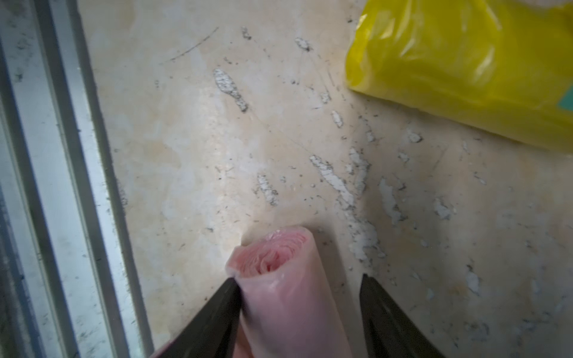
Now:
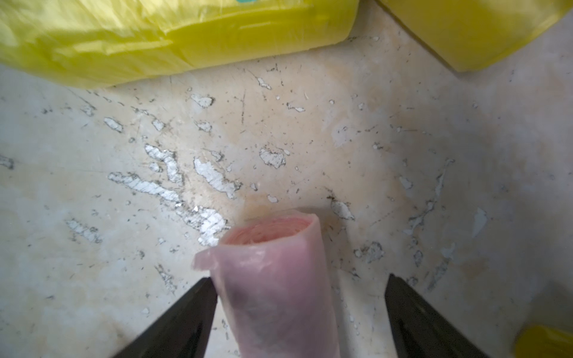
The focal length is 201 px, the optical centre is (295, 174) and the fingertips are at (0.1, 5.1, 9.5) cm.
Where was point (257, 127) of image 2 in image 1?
[442, 178]
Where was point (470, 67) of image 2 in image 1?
out of view
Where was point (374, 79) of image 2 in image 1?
[552, 188]
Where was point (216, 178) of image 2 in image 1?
[389, 202]
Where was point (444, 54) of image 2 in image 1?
out of view
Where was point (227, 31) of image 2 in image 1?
[521, 117]
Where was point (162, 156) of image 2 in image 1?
[358, 163]
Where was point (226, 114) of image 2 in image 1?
[424, 155]
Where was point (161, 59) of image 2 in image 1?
[440, 103]
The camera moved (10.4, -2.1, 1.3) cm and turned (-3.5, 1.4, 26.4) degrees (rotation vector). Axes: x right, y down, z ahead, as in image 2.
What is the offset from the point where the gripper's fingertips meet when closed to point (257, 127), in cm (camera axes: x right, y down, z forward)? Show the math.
In image 1: (442, 178)
Lens distortion: small
Without the rotation = (442, 178) rotated by (3.5, -1.4, -26.4) degrees = (420, 102)
Shift in x = 420 - 257 = 163 px
Pixels from centre = 420 - 295 = 125 px
Depth = (focal length * move right - pixels from centre * move ahead) / shift = (201 * 10.4 - 125 * 1.3) / 163 = (2090.4 - 162.5) / 163 = 1927.9 / 163 = 11.8 cm
Right of the camera ≈ -2.3 cm
Down from the camera ≈ -2.6 cm
From the fingertips = (right, down, depth) - fingertips = (-2.3, -2.6, 11.8) - (0.1, 5.1, 9.5) = (-2.4, -7.7, 2.3) cm
Between the fingers? no
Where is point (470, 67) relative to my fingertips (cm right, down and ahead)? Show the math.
In image 1: out of view, so can't triangulate
Depth ≈ 11.3 cm
Right of the camera ≈ 9.8 cm
Down from the camera ≈ -5.6 cm
From the fingertips = (right, down, depth) - fingertips = (9.8, -5.6, 11.3) - (0.1, 5.1, 9.5) = (9.7, -10.7, 1.8) cm
Between the fingers? no
